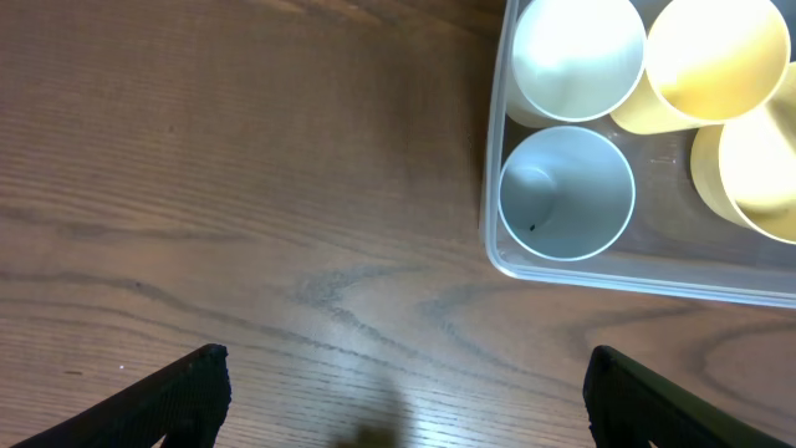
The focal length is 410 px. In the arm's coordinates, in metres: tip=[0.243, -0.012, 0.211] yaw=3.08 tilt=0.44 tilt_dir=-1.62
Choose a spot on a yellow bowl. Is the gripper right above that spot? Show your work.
Yellow bowl: pixel (719, 39)
Where the gripper would land: (400, 263)
Error right in the picture ≈ 0.189 m
Error up in the picture ≈ 0.144 m
Picture right, in the arm's axes = (cos(yaw), sin(yaw)) = (cos(3.08), sin(3.08)) = (-0.998, 0.062)
Picture up, in the arm's axes = (-sin(yaw), cos(yaw)) = (-0.062, -0.998)
Move = error right * picture right + error up * picture up = 0.189 * (-0.998, 0.062) + 0.144 * (-0.062, -0.998) = (-0.198, -0.132) m
Target = tip + move = (0.243, -0.012) + (-0.198, -0.132) = (0.045, -0.144) m
Length of the move = sqrt((-0.198)^2 + (-0.132)^2) = 0.238 m
Lined up (within 0.02 m)? 0.238 >= 0.02, so no
